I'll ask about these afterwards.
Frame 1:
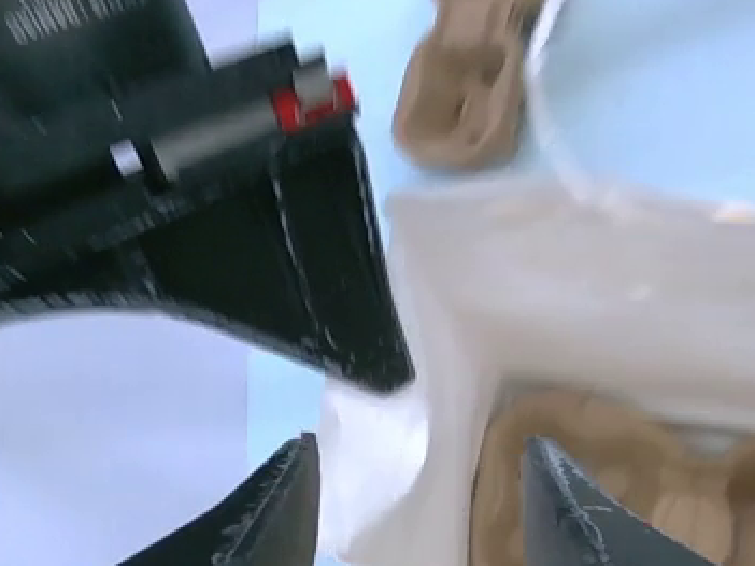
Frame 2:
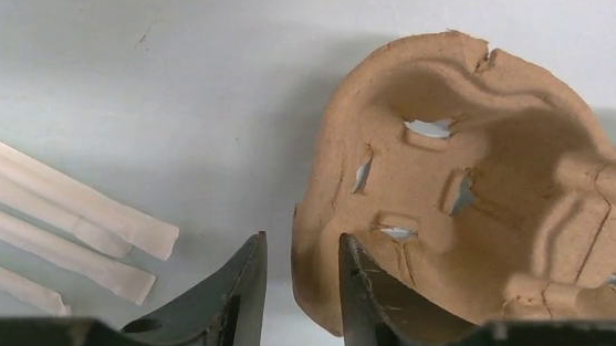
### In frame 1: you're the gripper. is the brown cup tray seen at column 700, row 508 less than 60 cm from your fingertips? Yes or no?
Yes.

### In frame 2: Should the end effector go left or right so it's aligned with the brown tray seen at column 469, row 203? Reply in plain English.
It's right for the brown tray seen at column 469, row 203.

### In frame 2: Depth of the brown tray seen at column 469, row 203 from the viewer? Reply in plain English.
The depth is 17.2 cm.

